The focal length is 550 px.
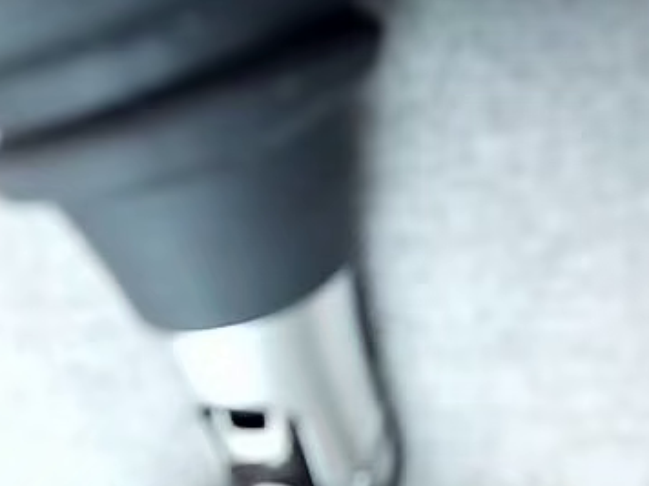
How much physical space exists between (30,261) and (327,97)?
53 mm

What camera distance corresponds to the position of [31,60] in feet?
0.189

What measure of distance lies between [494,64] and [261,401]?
0.046m

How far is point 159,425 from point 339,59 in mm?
52

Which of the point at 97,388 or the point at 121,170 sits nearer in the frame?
the point at 121,170

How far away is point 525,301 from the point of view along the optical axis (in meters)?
0.062

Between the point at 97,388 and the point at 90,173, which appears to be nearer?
the point at 90,173

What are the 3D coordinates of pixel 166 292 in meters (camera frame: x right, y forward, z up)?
(-0.017, 0.058, -0.005)

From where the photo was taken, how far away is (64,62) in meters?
0.056

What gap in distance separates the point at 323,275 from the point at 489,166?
0.073 ft

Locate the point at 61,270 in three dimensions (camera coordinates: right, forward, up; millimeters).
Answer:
(-37, 78, -4)

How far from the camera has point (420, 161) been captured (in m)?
0.061

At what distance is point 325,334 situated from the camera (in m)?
0.064

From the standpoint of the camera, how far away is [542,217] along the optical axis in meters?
0.061

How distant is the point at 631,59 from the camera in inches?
2.49

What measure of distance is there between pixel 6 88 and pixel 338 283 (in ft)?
0.139

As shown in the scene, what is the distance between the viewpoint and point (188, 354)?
0.200 feet

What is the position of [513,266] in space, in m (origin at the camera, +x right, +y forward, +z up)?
(0.021, 0.062, -0.003)

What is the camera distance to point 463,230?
0.061m

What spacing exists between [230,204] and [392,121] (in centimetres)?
2.1

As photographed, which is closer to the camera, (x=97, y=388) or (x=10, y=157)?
(x=10, y=157)
